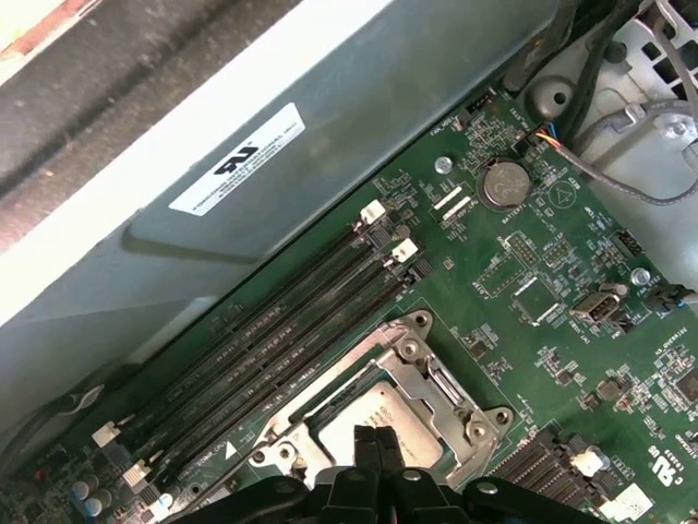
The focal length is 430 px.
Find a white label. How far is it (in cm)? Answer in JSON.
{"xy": [285, 126], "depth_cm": 8.5}
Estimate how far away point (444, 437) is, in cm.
18.3
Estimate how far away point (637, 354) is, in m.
0.191
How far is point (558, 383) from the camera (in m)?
0.191
